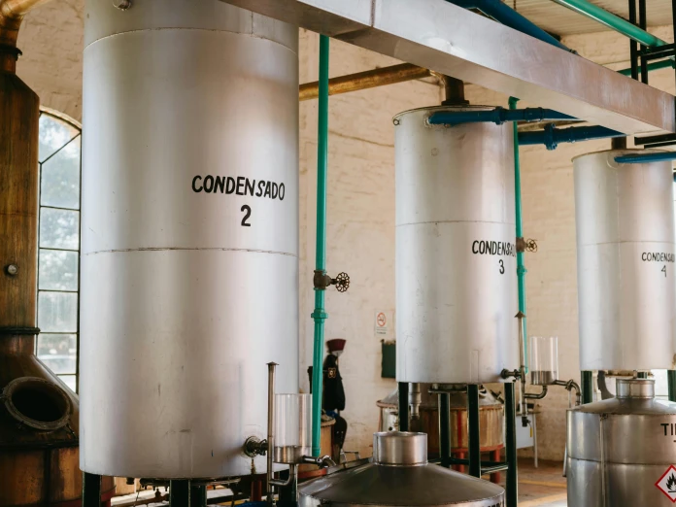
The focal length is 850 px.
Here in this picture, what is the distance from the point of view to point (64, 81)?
28.4ft

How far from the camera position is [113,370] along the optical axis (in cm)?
326

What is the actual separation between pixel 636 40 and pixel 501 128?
1.19 metres

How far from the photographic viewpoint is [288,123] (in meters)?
3.55

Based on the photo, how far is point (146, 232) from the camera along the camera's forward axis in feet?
10.6

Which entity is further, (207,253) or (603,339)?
(603,339)

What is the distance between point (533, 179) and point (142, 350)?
9.62 metres

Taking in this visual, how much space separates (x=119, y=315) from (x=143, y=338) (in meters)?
0.14

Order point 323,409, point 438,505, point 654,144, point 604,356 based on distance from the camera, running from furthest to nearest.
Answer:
point 323,409
point 604,356
point 654,144
point 438,505

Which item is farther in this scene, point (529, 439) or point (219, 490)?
point (529, 439)

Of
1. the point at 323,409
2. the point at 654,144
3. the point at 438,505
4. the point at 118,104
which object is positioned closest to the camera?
the point at 438,505

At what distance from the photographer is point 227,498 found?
825 centimetres

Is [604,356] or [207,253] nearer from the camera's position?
[207,253]

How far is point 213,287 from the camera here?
3.21 meters

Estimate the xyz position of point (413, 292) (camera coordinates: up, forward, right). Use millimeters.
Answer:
(-272, 5852, 520)

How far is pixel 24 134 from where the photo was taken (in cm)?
552

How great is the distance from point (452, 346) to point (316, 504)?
2.86 m

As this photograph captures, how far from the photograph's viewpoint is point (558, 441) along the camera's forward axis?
454 inches

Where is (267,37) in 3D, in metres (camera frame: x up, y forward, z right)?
(0.88, 3.45, -0.29)

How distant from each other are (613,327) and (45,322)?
5.50 metres

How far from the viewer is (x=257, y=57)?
11.1 ft

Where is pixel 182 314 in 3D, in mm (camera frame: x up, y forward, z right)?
(-229, 3187, -589)

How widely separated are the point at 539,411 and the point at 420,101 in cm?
472
